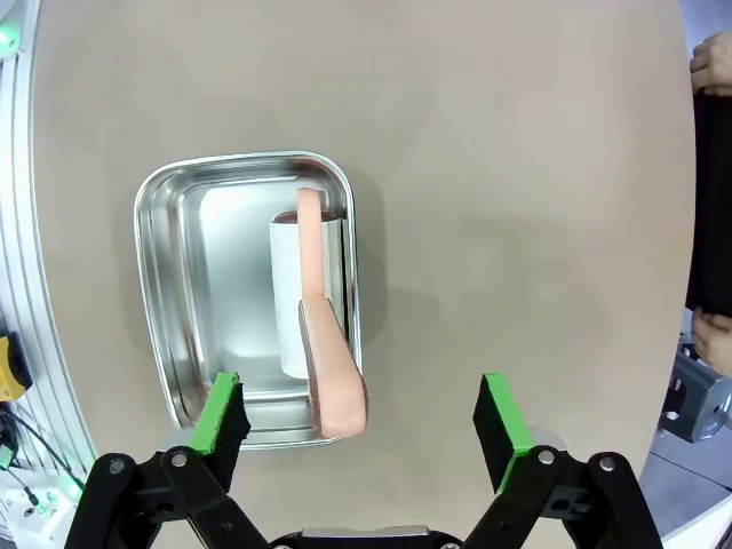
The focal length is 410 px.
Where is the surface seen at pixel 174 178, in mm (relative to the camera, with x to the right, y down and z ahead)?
(-117, -63, 228)

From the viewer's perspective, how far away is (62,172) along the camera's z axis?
0.246 meters

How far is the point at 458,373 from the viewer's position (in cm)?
32.7

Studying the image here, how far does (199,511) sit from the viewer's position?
0.072 meters

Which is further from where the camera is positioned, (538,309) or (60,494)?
(60,494)

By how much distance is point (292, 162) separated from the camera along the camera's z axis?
0.238 metres

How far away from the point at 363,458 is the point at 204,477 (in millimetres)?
277

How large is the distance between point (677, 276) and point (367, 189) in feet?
1.068

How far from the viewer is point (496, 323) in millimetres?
321

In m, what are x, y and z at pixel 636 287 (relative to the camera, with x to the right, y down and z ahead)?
(0.254, 0.004, 0.334)

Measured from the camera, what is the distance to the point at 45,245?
256mm

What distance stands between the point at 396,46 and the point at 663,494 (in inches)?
90.23

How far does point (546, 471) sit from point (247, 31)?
0.300 m

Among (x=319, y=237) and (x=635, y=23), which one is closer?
(x=319, y=237)

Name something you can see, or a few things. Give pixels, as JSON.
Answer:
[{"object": "pink-handled roller", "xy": [311, 300]}]

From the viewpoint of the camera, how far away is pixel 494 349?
32.7cm

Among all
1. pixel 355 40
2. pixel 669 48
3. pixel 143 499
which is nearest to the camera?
pixel 143 499

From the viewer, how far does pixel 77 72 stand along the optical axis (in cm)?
22.9
